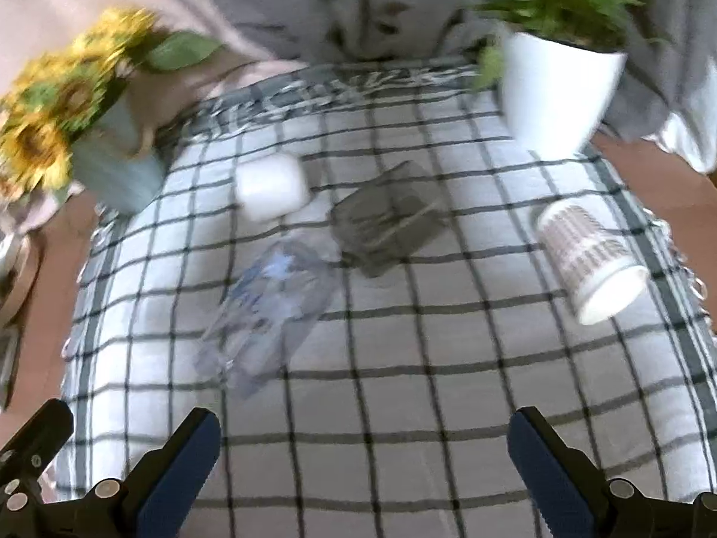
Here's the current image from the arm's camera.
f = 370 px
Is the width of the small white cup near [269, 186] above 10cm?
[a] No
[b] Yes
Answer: a
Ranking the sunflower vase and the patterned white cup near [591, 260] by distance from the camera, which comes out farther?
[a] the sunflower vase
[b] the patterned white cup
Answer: a
